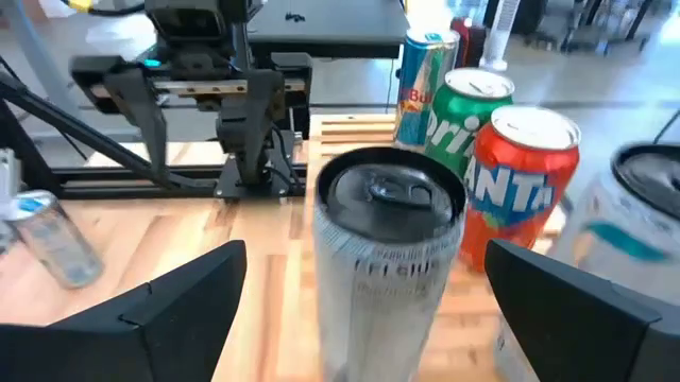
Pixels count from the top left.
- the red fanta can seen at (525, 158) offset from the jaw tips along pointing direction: 108 millimeters
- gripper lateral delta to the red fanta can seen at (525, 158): right: 105 millimeters
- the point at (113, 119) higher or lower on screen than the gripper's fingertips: higher
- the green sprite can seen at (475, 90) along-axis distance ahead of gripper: 181 millimeters
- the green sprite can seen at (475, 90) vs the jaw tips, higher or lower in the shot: higher
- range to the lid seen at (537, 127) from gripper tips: 175 millimeters
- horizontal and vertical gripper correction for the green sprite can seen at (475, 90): right: 97 millimeters, then up: 37 millimeters
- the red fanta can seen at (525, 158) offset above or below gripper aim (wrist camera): up: 2 millimeters
